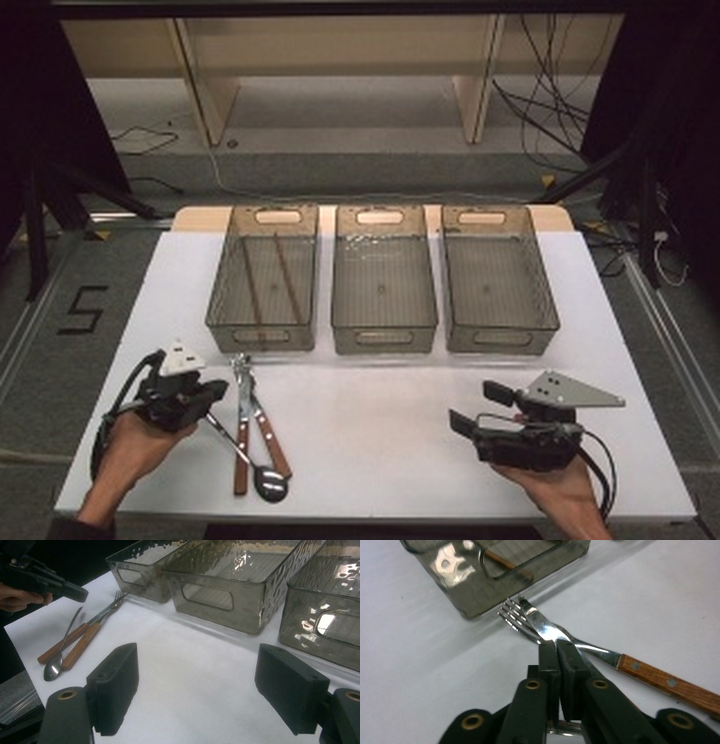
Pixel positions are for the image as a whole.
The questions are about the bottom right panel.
Prompt: Which is further off, point [458, 577] or the fork near [524, 618]? Use a full sentence.
Response: Looking at point [458, 577] and the fork near [524, 618], the one further back is the fork near [524, 618].

Prompt: Which is further off, point [597, 609] or point [485, 692]? Use a full sentence.
Response: Looking at point [597, 609] and point [485, 692], the one further back is point [597, 609].

Prompt: Which is further off, point [407, 688] or point [718, 601]? Use a full sentence.
Response: Looking at point [407, 688] and point [718, 601], the one further back is point [718, 601].

Prompt: Which is further off, point [471, 671] or point [571, 575]? Use a full sentence.
Response: Looking at point [471, 671] and point [571, 575], the one further back is point [571, 575].

Prompt: How far do you reckon the fork near [524, 618] is from point [471, 671]? (in meters) Use a full sentence.
Response: The direct distance between the fork near [524, 618] and point [471, 671] works out to 0.063 m.

